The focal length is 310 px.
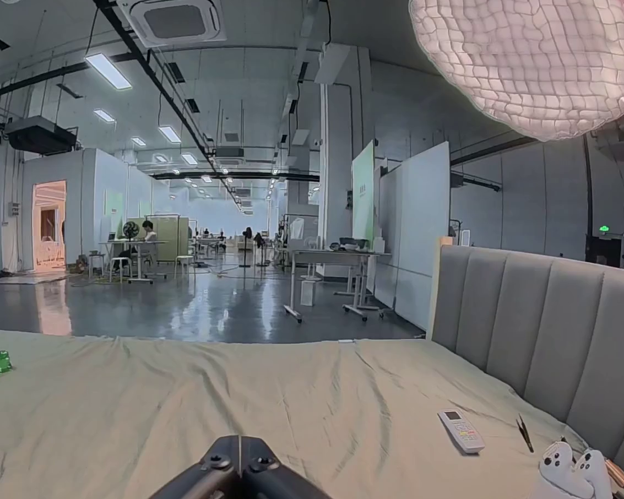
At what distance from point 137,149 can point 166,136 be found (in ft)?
2.72

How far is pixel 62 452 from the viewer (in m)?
0.30

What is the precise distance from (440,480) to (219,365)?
1.955 feet

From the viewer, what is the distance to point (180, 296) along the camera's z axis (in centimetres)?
399.7

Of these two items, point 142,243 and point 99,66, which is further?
point 142,243

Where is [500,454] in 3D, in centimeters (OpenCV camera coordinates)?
(37.4, 34.3, 43.2)

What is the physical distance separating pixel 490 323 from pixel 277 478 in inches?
36.24

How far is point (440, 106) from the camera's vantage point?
7.26m

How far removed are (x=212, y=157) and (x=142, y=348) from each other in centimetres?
722.1

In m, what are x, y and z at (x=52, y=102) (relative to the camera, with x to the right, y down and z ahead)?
(-5.435, -3.686, 4.902)

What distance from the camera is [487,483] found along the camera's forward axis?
1.179ft

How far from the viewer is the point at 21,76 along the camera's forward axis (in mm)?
3771

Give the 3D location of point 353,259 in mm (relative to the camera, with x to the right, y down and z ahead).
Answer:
(471, 101, 3564)

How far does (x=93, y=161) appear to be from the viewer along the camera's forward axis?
5761 mm

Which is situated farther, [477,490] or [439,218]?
[439,218]

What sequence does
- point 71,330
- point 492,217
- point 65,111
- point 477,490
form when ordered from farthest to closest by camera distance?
point 492,217
point 65,111
point 71,330
point 477,490

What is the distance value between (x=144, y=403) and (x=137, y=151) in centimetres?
803.2

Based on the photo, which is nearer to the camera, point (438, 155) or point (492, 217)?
point (438, 155)

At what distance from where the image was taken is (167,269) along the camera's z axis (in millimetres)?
6095

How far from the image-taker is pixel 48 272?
5.15 metres

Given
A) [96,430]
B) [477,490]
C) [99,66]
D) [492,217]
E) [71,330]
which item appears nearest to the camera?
[477,490]

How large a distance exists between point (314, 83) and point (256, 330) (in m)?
5.81

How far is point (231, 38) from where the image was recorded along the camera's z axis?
17.197 ft
